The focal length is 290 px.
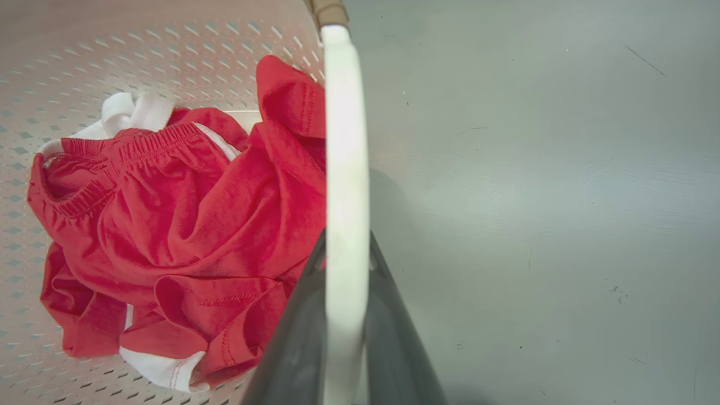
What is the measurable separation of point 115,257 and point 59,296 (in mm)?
78

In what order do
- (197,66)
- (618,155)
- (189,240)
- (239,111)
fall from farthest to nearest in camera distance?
1. (618,155)
2. (239,111)
3. (197,66)
4. (189,240)

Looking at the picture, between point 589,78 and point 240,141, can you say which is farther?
point 589,78

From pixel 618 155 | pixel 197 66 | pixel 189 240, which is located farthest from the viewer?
pixel 618 155

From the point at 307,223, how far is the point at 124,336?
138 millimetres

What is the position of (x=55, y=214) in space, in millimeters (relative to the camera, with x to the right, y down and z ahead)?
(-200, 7, 181)

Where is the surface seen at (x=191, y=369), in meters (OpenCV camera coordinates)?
(-0.090, 0.089, 0.146)

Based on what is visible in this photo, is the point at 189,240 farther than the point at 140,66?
No

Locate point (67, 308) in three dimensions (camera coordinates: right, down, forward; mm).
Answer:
(-206, 73, 189)

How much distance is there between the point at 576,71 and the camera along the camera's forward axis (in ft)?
0.884

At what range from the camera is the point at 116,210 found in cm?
17.1

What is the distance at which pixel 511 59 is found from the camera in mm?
274

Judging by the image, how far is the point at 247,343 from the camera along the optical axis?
0.492 feet

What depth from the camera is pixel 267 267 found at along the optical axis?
16.7 centimetres

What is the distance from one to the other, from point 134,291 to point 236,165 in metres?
0.108

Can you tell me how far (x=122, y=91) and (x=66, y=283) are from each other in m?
0.141

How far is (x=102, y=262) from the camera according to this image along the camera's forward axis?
0.588 feet

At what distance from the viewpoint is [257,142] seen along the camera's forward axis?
0.174 m

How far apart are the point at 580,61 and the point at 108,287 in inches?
16.41

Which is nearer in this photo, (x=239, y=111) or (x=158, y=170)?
(x=158, y=170)

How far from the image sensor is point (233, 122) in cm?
20.2

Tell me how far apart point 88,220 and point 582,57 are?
0.414m

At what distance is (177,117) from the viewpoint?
0.681 feet
